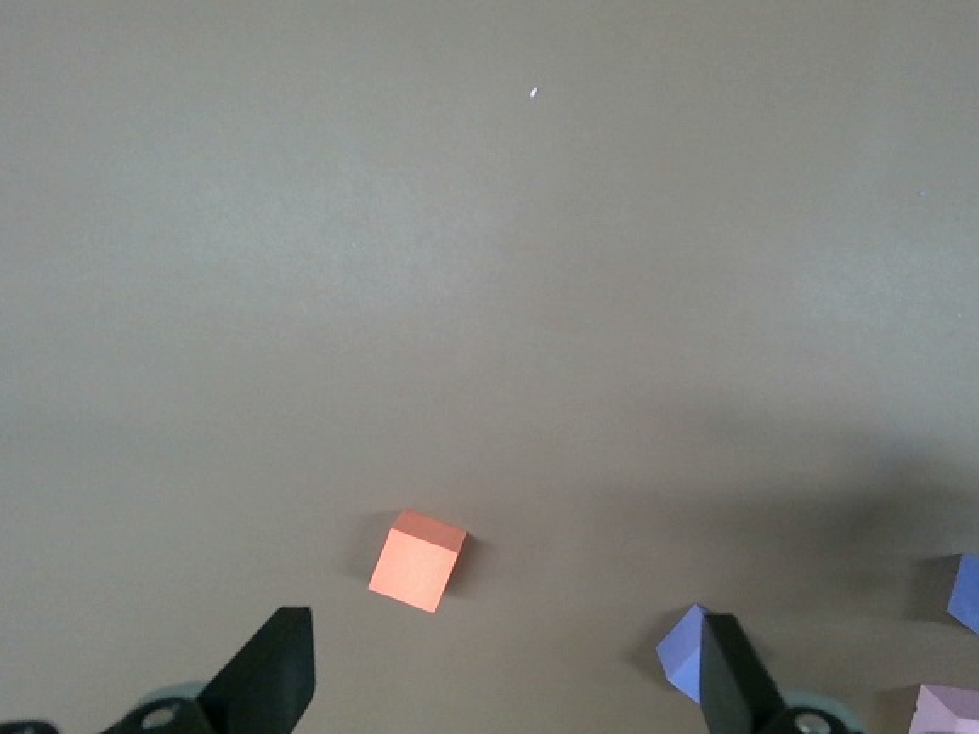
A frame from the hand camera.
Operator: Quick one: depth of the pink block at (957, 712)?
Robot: 60.5 cm
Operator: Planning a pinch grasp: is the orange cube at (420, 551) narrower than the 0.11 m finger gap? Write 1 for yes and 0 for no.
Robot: 1
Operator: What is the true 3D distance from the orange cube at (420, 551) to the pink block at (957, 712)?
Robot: 51.6 cm
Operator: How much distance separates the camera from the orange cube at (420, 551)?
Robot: 56.7 cm
